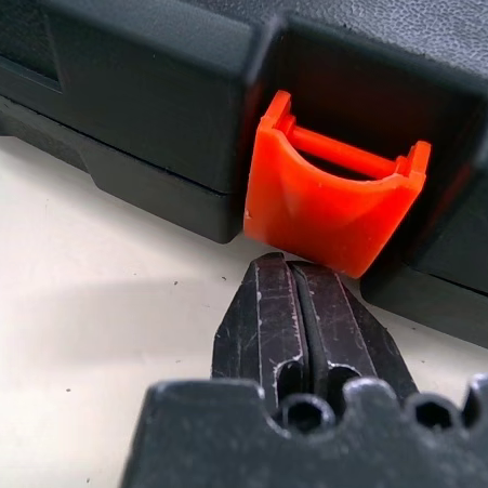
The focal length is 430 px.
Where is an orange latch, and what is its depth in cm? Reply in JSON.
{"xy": [332, 206], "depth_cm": 6.8}
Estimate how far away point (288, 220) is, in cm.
7.7
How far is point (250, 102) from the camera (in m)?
0.064
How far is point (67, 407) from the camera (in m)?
0.088
